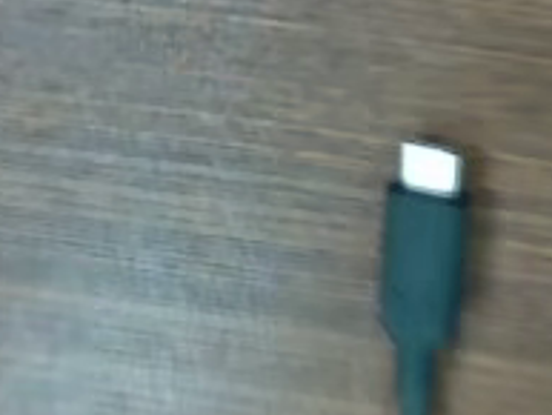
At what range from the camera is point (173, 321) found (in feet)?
0.505

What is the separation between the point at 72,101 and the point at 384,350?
5.9 centimetres

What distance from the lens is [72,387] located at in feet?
0.544

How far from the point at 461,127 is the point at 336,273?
31 millimetres

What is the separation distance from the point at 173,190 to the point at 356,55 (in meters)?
0.036

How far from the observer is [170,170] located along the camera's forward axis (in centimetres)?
14.3

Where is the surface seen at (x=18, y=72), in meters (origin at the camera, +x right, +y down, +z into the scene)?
(-0.036, -0.019, 0.144)

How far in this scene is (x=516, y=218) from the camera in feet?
0.423

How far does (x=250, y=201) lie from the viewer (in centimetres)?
14.1

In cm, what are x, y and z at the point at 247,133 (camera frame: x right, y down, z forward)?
(-0.3, -1.1, 13.7)

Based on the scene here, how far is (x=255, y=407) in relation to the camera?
0.156 m

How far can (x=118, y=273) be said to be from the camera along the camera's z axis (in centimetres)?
15.4

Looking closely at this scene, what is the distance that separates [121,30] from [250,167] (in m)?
0.026

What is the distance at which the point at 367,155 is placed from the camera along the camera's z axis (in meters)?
0.132

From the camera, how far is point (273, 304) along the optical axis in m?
0.147

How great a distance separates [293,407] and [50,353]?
0.042 m

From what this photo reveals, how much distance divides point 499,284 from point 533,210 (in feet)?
0.043

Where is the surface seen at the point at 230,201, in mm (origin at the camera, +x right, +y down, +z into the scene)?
(-6, -1, 142)
